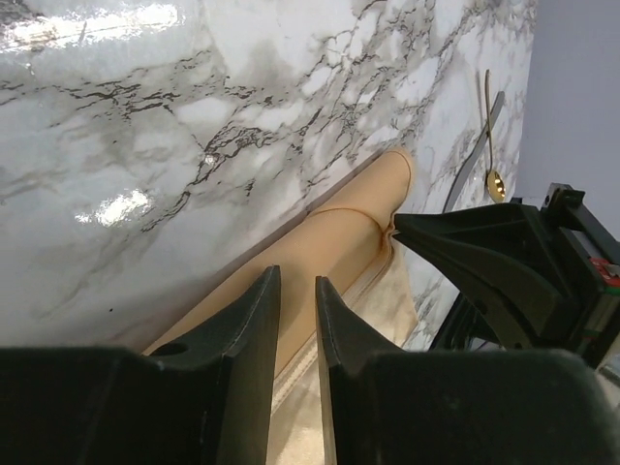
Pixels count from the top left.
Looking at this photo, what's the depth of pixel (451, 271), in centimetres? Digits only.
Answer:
22.4
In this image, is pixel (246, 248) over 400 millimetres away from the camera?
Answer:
no
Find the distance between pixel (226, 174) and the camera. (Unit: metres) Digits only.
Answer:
0.144
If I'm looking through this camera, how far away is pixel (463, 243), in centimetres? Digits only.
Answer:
21.5
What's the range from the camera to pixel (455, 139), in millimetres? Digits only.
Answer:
361
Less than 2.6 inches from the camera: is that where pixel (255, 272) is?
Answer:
no
